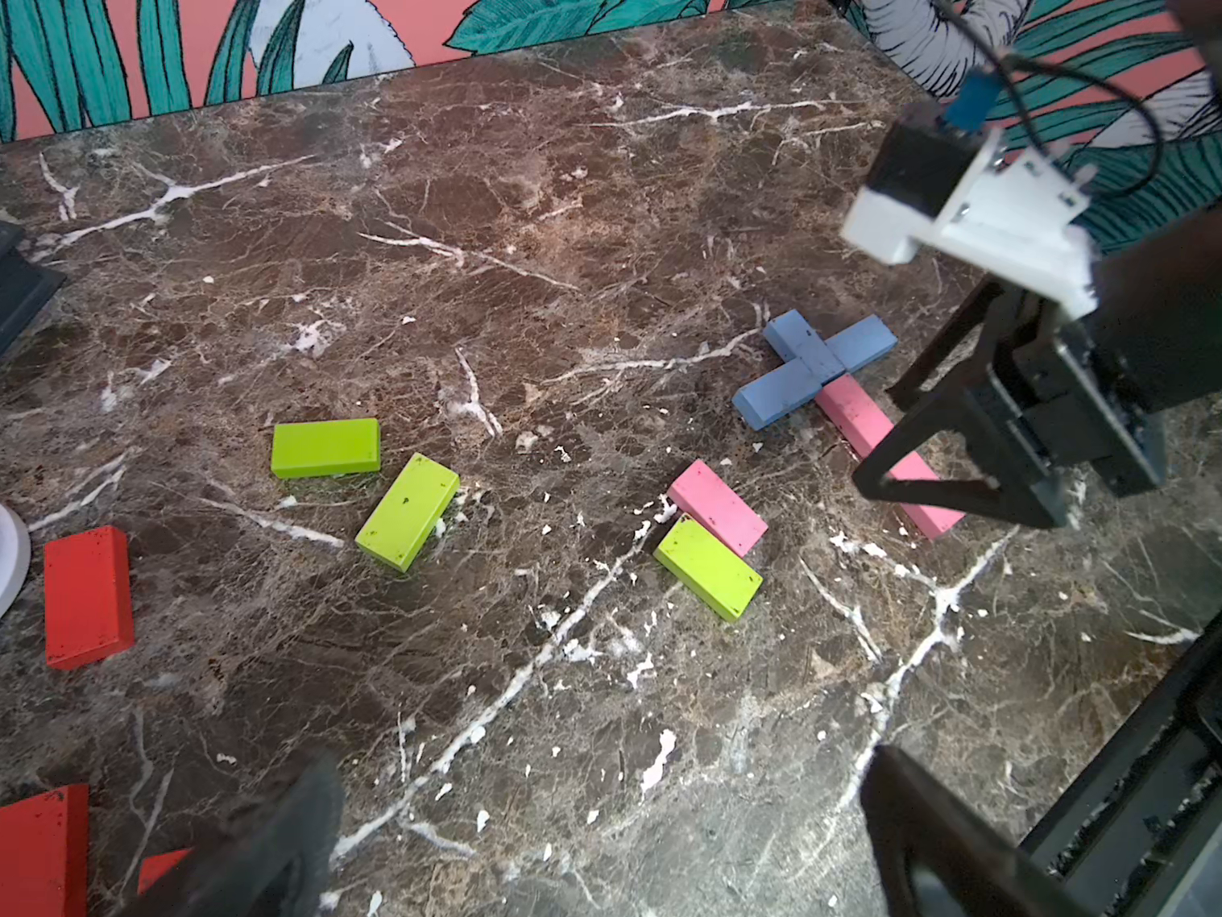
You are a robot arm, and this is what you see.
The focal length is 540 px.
the red blocks measured length (meters): 0.063
dist the red blocks located at (86, 598) to the blue cross located at (815, 364) (meters): 0.460
measured depth of the blue cross (meters): 0.407
